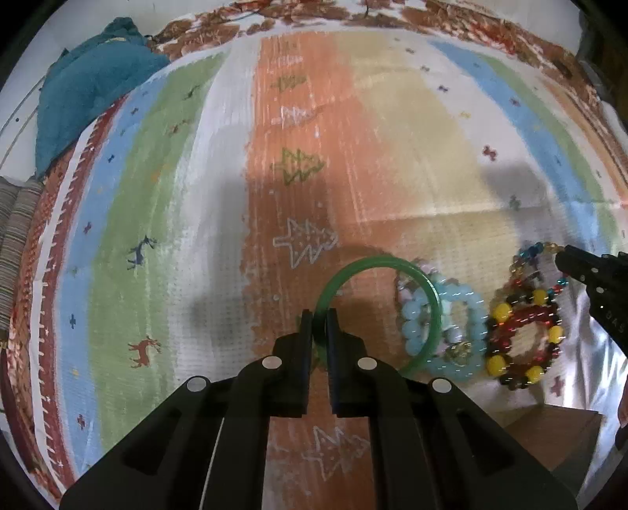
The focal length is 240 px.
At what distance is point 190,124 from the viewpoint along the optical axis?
0.217 meters

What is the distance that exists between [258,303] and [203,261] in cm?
5.3

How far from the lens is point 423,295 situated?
0.141 meters

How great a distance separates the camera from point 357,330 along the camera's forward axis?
13.9cm

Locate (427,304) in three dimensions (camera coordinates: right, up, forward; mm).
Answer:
(68, -28, 139)

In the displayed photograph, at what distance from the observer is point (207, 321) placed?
143mm

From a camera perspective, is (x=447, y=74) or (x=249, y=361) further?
(x=447, y=74)

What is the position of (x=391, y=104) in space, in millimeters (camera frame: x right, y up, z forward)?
(76, 160, 206)

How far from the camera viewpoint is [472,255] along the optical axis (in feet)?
0.497

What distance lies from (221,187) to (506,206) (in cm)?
24.5

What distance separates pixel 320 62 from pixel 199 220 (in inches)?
10.15

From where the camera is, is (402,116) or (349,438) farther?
(402,116)

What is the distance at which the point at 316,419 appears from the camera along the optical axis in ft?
0.389

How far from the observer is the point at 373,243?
0.518ft

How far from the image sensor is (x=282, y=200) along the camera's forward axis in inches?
6.75

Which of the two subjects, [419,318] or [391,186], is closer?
[419,318]
